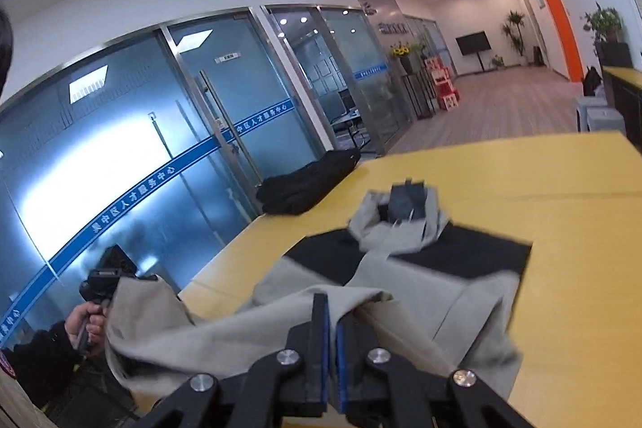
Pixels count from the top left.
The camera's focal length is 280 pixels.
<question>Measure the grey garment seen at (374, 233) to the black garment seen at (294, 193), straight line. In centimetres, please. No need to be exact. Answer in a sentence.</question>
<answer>I get 44 cm.</answer>
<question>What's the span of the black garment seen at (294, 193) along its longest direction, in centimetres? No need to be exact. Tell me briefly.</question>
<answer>About 40 cm, I think.</answer>
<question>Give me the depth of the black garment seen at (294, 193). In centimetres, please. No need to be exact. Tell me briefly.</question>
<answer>Looks like 96 cm.</answer>
